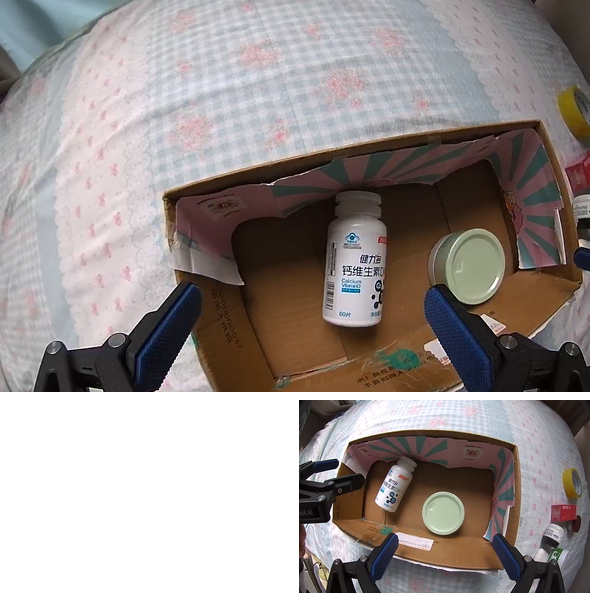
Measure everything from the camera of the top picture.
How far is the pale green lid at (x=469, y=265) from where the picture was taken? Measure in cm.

20.0

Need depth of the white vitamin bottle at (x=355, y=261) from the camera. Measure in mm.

190

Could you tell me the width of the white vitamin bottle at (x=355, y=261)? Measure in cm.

4.5

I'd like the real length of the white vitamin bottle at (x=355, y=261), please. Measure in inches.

4.1

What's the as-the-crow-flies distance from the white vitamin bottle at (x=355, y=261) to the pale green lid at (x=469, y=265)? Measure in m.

0.107

